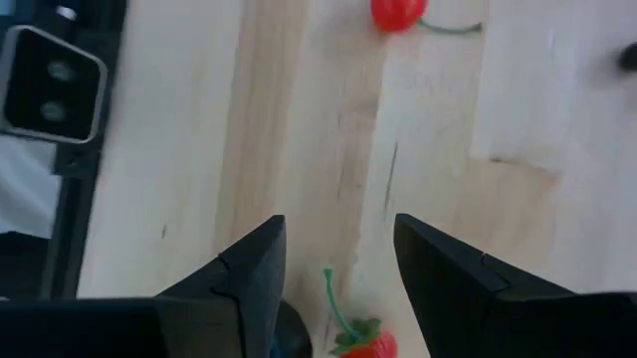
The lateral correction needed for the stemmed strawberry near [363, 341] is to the right.
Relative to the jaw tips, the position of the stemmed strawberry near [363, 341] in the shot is lower.
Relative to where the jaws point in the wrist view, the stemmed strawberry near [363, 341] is 6.2 cm down.
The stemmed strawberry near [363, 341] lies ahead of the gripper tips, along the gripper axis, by 1.2 cm.
